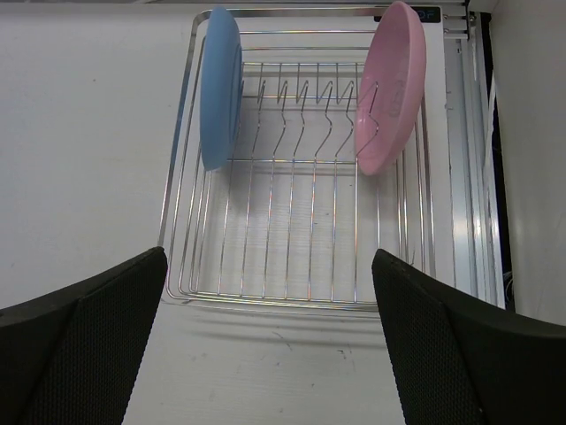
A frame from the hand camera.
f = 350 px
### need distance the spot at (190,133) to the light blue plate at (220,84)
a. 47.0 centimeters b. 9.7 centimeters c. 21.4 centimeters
c

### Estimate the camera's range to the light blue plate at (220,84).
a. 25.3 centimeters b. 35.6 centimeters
b

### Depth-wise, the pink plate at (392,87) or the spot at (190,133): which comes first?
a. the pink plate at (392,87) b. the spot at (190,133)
a

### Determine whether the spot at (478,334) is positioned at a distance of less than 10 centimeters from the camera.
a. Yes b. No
a

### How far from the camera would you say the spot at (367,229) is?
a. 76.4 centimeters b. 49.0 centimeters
b

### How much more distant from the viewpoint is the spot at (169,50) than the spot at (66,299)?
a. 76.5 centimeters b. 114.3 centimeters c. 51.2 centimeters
c

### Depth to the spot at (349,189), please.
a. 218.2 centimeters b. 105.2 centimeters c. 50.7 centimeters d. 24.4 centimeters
c

